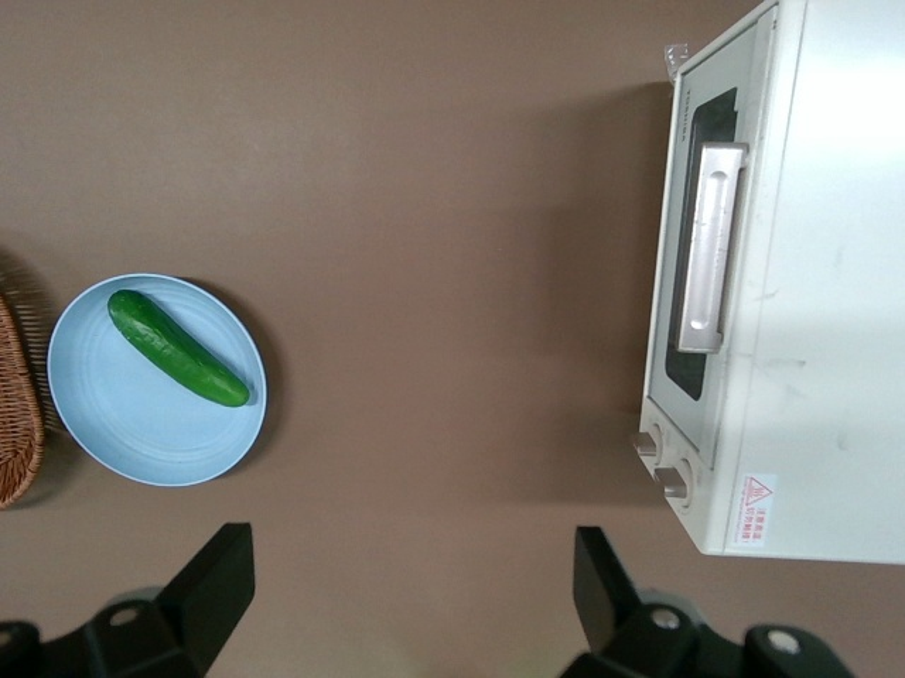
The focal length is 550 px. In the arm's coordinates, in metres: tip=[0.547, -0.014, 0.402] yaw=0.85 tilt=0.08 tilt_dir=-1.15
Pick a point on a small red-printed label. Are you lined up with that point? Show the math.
Small red-printed label: pixel (758, 486)
Where the gripper would land: (464, 312)
Gap right in the picture ≈ 0.199 m
Gap up in the picture ≈ -0.087 m
Picture right, in the arm's axes = (cos(yaw), sin(yaw)) = (cos(0.85), sin(0.85)) = (0.660, 0.751)
Picture up, in the arm's axes = (-sin(yaw), cos(yaw)) = (-0.751, 0.660)
Move = gap right × picture right + gap up × picture up = 0.199 × (0.660, 0.751) + (-0.087) × (-0.751, 0.660) = (0.197, 0.092) m
Target = tip + move = (0.547, -0.014) + (0.197, 0.092) = (0.744, 0.078) m
Distance to move = √(0.197² + 0.092²) = 0.217 m
Lined up (within 0.02 m)? 0.217 ≥ 0.02, so no
